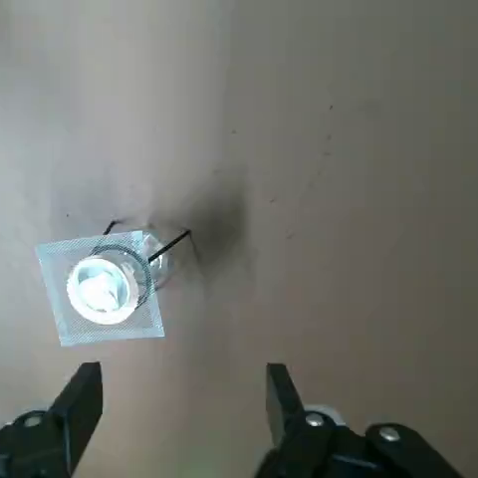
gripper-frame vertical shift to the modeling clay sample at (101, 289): Down by 3.2 centimetres.
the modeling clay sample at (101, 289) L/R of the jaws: Left.
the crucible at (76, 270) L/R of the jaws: Left.
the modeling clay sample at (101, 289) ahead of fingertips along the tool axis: 27.6 centimetres.
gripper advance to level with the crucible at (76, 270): 27.5 centimetres.
